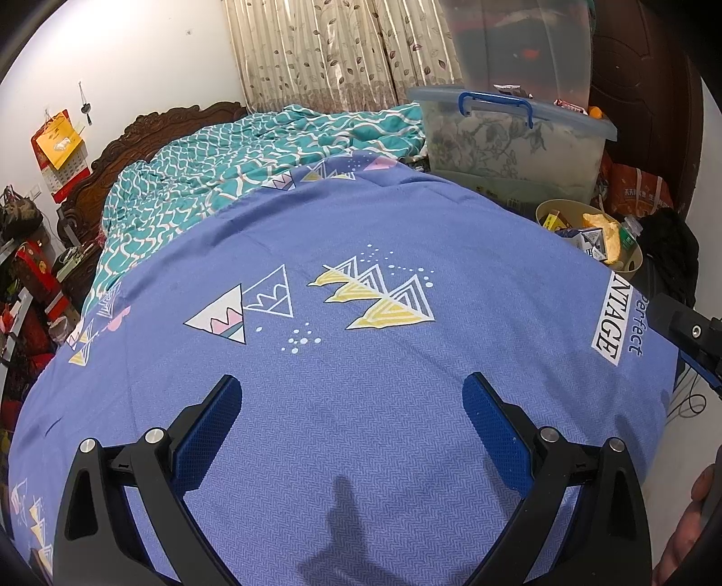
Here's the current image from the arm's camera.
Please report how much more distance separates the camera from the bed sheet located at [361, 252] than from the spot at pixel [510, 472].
Roughly 281 mm.
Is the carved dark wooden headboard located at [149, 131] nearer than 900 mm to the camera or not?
No.
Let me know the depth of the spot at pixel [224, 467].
Roughly 171 mm.
